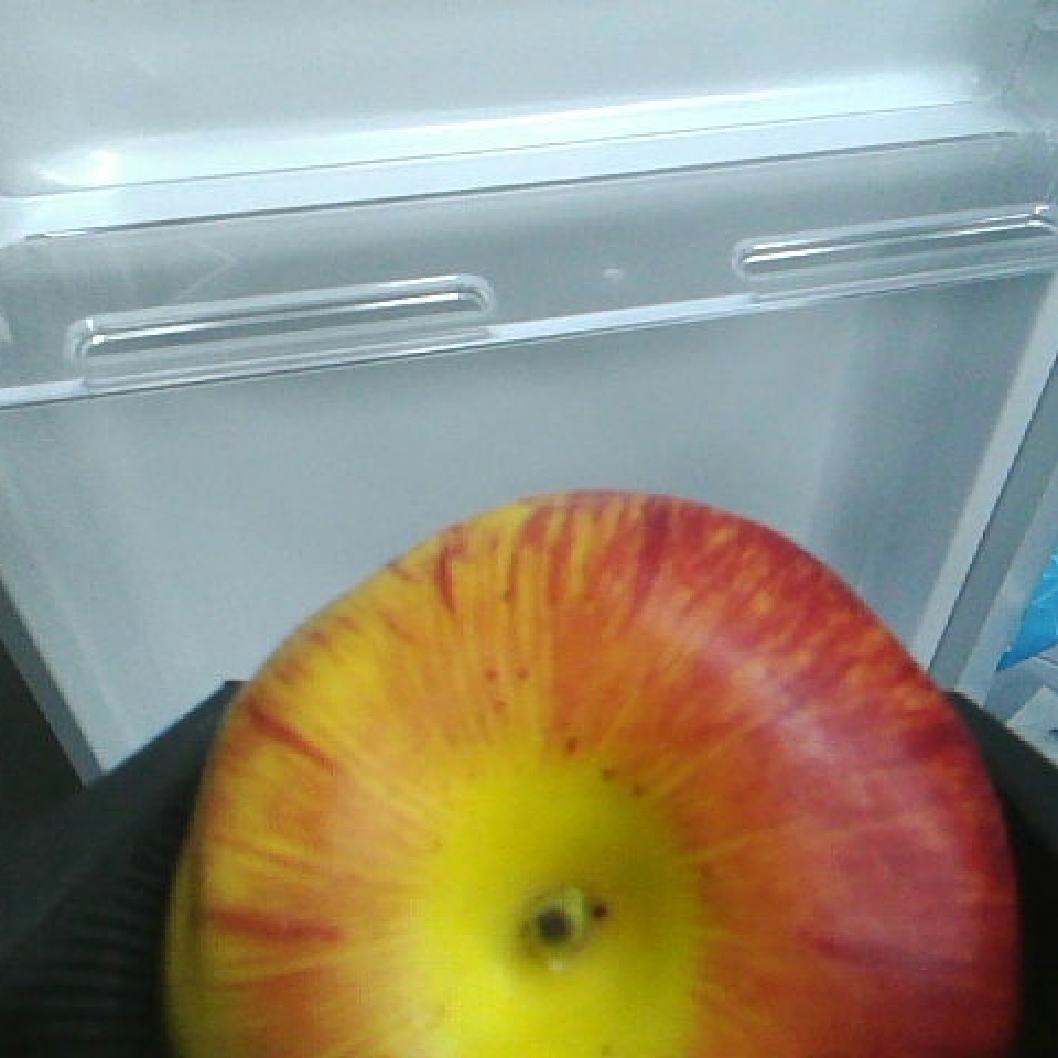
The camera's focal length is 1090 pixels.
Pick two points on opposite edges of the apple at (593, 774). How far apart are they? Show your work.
Actual size ≈ 6.6 cm
Opposite edges: (203, 774), (986, 774)
Apparent size = 986 − 203 = 783 px
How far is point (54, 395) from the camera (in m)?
0.220
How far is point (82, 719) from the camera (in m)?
0.344
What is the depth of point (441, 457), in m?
0.378
